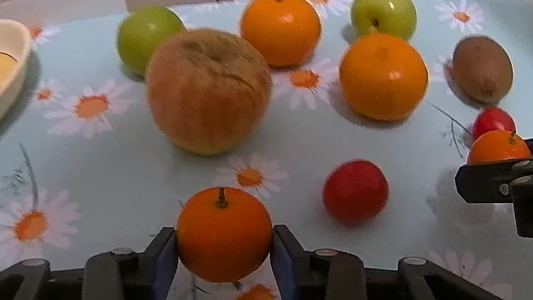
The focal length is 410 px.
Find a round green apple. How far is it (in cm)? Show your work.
Position in the image: (145, 35)
Opposite edges: (121, 62), (167, 8)
Span in pixels = √((167 − 121)² + (62 − 8)²) = 71 px
Actual span ≈ 5.2 cm
Distance = focal length × actual span ÷ span in pixels = 410 × 5.2 ÷ 71 = 30.0 cm
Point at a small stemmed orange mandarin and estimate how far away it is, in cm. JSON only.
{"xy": [225, 235], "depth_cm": 13.7}
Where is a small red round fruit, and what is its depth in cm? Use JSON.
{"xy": [356, 190], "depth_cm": 18.5}
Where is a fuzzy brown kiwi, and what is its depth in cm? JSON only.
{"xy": [483, 68], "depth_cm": 23.8}
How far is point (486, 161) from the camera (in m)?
0.165
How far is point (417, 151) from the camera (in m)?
0.229
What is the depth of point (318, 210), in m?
0.206
